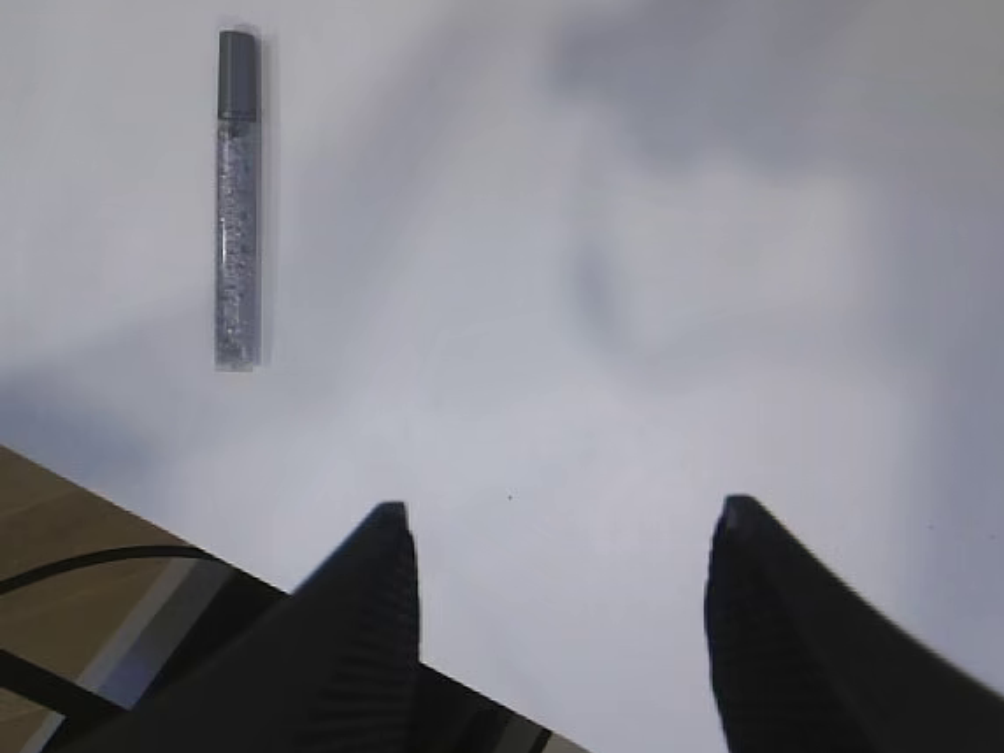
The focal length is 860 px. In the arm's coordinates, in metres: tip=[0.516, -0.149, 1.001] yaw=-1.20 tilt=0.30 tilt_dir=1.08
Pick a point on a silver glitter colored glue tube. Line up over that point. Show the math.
Silver glitter colored glue tube: pixel (239, 76)
Spot straight below the gripper: (656, 298)
Offset right in the picture ≈ -0.161 m
Offset up in the picture ≈ 0.083 m
Picture right, in the arm's axes = (cos(yaw), sin(yaw)) = (cos(-1.20), sin(-1.20)) = (0.362, -0.932)
Picture up, in the arm's axes = (-sin(yaw), cos(yaw)) = (0.932, 0.362)
Move = offset right × picture right + offset up × picture up = -0.161 × (0.362, -0.932) + 0.083 × (0.932, 0.362) = (0.019, 0.180) m
New position = tip + move = (0.516, -0.149) + (0.019, 0.180) = (0.535, 0.031) m
Length of the move = √(0.019² + 0.180²) = 0.181 m
Lined up already (within 0.02 m)? 0.181 ≥ 0.02, so no
